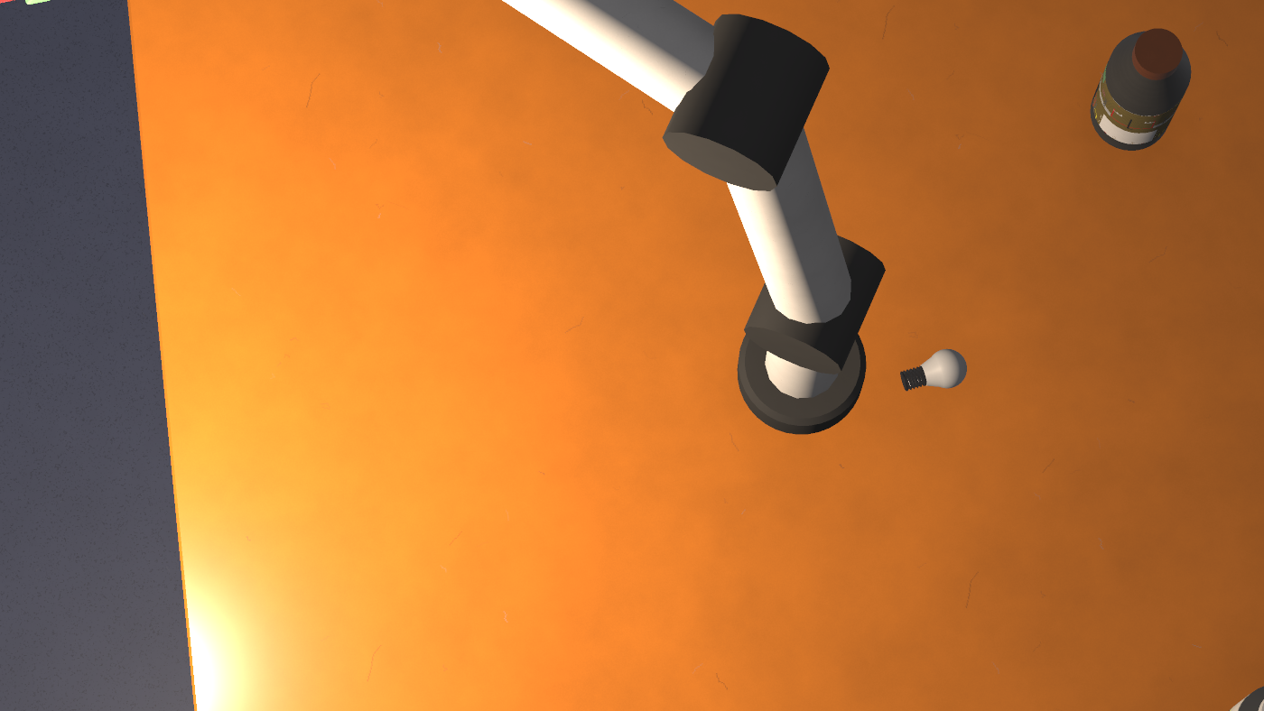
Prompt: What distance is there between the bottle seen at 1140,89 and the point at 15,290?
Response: 1.29 m.

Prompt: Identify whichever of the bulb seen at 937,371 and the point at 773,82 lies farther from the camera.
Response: The bulb seen at 937,371.

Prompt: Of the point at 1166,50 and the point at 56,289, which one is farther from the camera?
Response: The point at 56,289.

